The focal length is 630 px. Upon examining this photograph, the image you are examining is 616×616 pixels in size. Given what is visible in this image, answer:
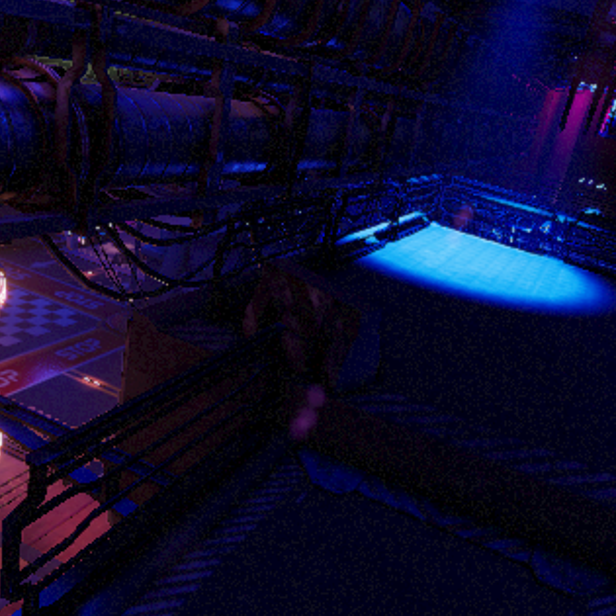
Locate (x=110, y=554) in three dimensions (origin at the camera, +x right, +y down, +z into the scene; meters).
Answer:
(-1.32, 1.70, 4.56)

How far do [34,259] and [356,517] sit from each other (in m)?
44.9

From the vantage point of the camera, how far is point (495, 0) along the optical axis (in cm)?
1554

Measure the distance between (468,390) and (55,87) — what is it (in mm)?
5688

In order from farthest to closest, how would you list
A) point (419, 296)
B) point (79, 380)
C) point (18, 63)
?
point (79, 380) → point (419, 296) → point (18, 63)

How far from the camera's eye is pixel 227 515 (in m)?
5.30

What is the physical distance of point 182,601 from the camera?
444 cm

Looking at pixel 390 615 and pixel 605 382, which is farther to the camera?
pixel 605 382

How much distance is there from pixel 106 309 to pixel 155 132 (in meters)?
33.1

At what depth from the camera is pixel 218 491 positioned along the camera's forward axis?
17.5ft

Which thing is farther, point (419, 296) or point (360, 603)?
point (419, 296)

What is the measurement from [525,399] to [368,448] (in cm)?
202

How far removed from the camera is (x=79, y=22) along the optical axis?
679 centimetres

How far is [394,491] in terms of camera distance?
5.87 m

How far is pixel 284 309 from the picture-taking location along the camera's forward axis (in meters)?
6.65

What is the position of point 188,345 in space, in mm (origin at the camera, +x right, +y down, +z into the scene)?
(-1174, 386, 6690)

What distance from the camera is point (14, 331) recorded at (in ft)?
117

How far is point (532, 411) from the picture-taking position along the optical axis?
654 cm

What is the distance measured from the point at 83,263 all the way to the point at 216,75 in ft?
133

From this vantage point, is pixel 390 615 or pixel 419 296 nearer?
pixel 390 615

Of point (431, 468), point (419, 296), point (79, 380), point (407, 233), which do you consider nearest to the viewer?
point (431, 468)

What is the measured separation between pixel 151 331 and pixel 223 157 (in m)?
4.37

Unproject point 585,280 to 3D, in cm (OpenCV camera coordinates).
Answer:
(601, -58, 1274)
